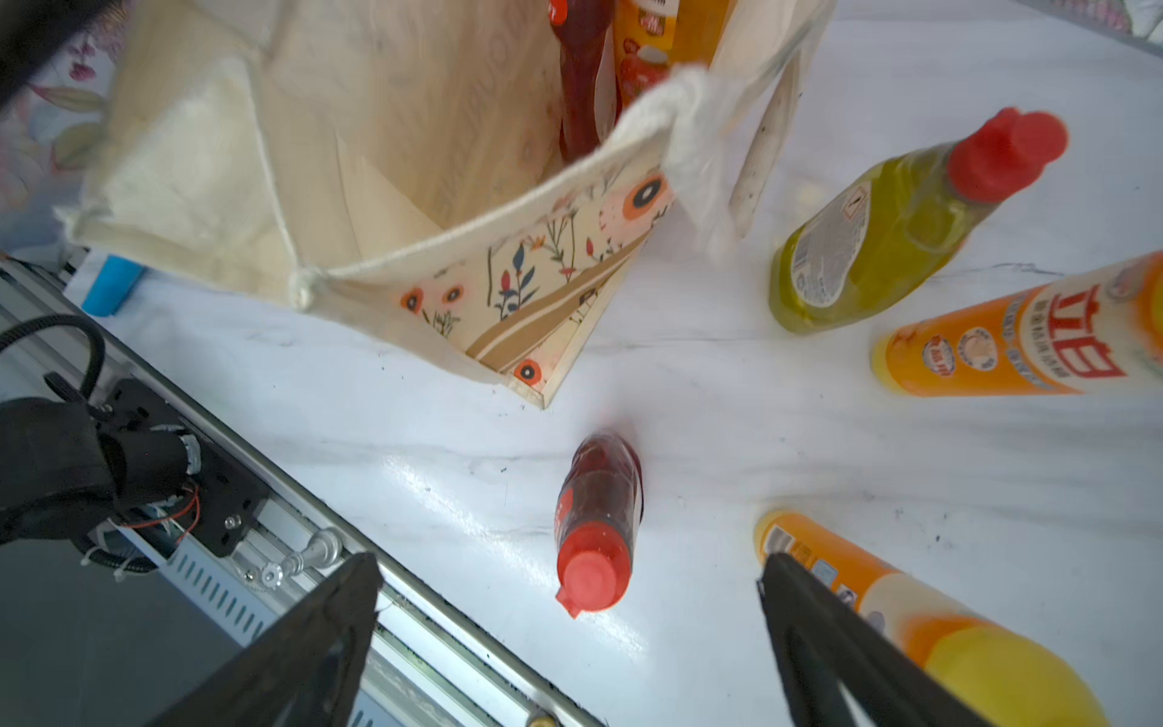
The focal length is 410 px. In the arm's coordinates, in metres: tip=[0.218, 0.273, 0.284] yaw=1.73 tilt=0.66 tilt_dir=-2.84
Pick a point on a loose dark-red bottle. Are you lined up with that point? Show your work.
Loose dark-red bottle: at (598, 503)
Where the gripper would land, going straight down: (591, 507)
Gap right in the image ≈ 0.003 m
Gap up in the image ≈ 0.001 m
Image right, in the arm's axes = (cos(yaw), sin(yaw)) = (cos(1.73), sin(1.73)) = (-0.159, 0.987)
Image up, in the arm's axes = (-sin(yaw), cos(yaw)) = (-0.987, -0.159)
Move = gap right * image right + gap up * image up = 0.003 * (-0.159, 0.987) + 0.001 * (-0.987, -0.159) = (-0.001, 0.003) m
Goal = tip + move = (0.218, 0.273) + (-0.001, 0.003) = (0.217, 0.276) m
Length of the move = sqrt((-0.001)^2 + 0.003^2) = 0.003 m
Lined up (within 0.02 m)? 0.003 < 0.02, so yes
